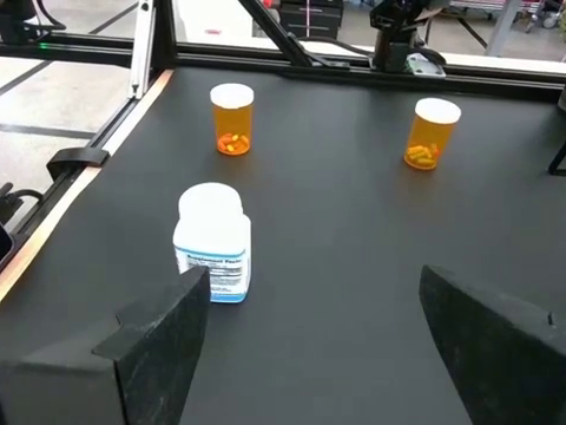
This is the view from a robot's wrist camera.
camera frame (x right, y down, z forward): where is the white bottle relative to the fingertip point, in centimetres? [-5.2, -0.8, 13.4]
